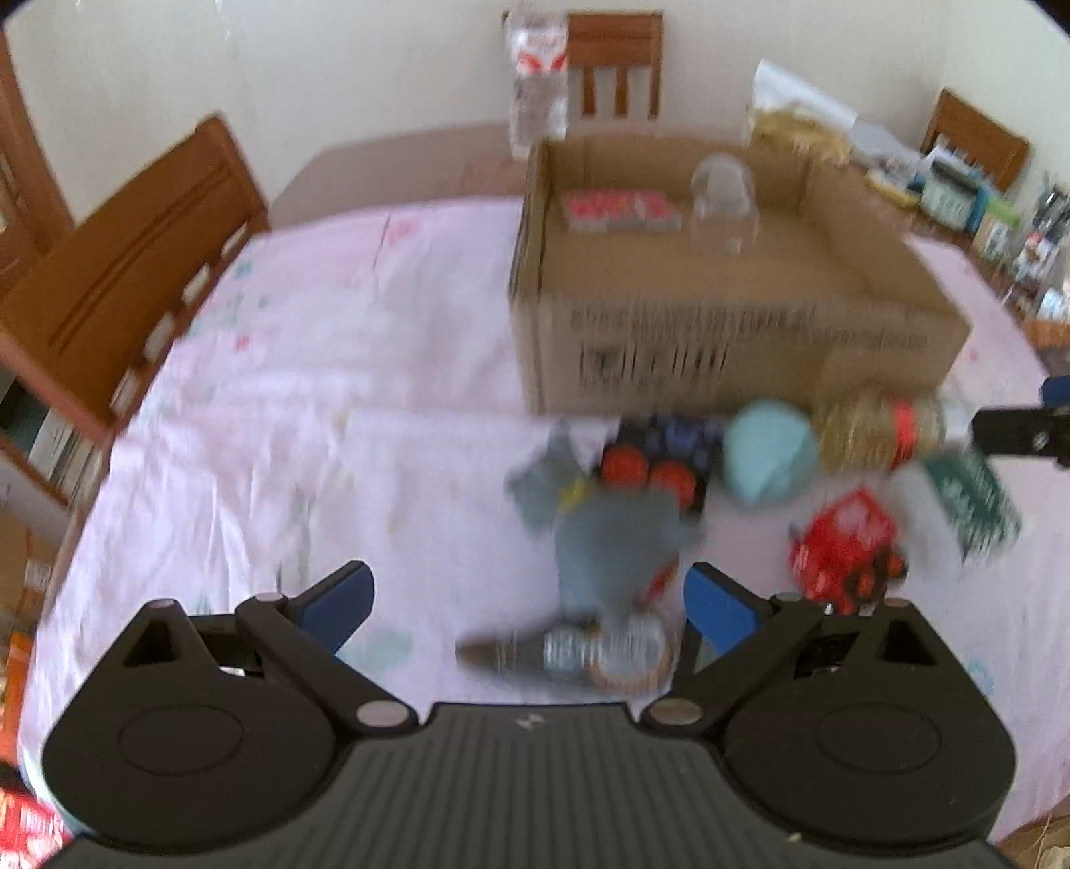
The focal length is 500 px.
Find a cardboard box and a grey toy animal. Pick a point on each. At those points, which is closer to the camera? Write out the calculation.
Cardboard box: pixel (622, 321), depth ≈ 20.3 cm
Grey toy animal: pixel (614, 538), depth ≈ 17.8 cm
Comparison: 17.8 < 20.3
Answer: grey toy animal
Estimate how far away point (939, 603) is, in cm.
17.8
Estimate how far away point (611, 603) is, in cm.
17.3
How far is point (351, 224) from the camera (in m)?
0.408
